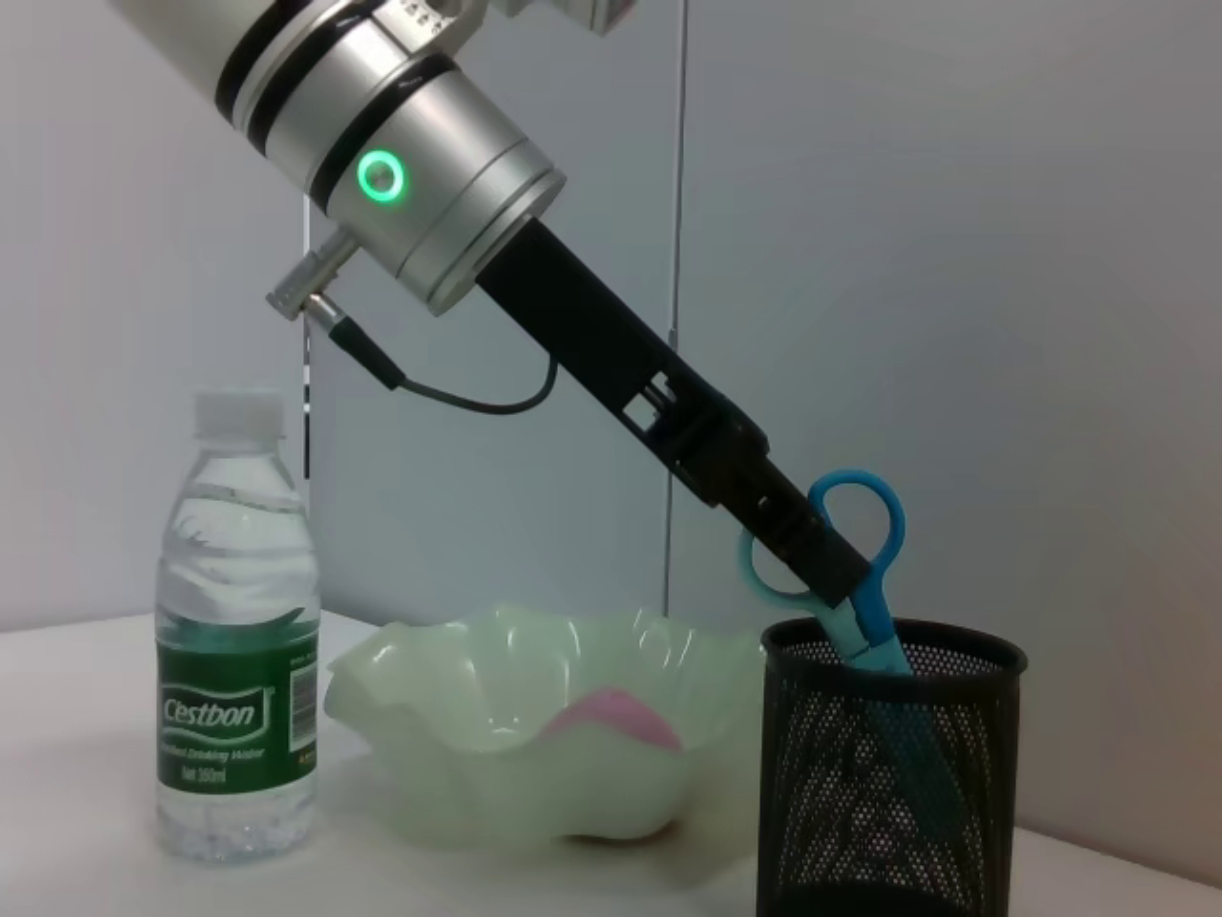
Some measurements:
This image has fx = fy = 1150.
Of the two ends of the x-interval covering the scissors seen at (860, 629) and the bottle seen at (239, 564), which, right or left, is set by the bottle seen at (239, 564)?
left
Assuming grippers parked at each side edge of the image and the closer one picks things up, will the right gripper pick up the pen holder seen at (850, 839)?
yes
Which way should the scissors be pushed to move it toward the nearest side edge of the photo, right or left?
right
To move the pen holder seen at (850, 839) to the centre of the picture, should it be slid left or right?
left
